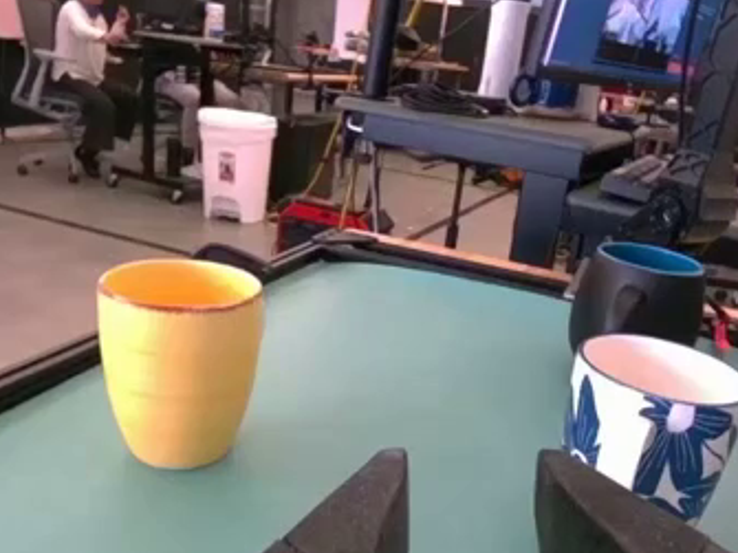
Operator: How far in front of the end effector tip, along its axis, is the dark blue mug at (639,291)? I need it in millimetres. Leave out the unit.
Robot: 353
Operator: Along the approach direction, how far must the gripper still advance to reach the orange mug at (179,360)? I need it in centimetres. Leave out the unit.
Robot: 24.9
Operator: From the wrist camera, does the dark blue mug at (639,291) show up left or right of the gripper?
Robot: right
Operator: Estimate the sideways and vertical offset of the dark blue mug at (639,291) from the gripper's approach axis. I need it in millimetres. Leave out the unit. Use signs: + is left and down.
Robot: (-138, 64)
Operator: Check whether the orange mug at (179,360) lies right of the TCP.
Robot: no
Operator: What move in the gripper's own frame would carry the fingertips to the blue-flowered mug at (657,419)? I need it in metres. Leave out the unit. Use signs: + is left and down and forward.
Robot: (-0.097, 0.077, 0.186)
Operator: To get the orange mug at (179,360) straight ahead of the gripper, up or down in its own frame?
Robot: down
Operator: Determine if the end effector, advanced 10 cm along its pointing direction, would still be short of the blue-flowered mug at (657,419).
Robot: yes
